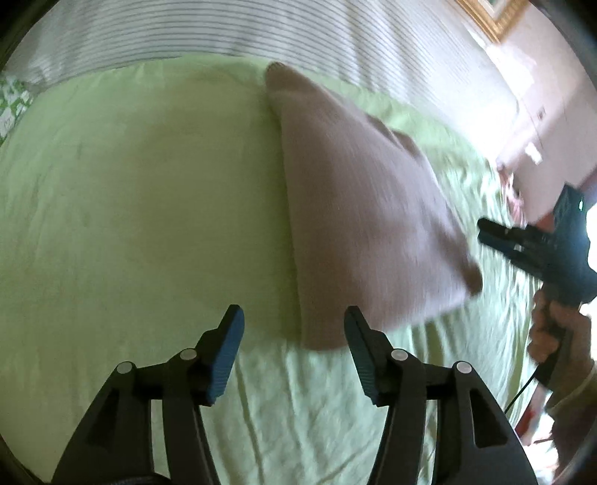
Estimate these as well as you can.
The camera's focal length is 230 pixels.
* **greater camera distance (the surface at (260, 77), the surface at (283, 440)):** the surface at (260, 77)
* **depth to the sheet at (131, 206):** 15.8 cm
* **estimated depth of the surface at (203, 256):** 17.6 cm
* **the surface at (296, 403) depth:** 16.0 cm
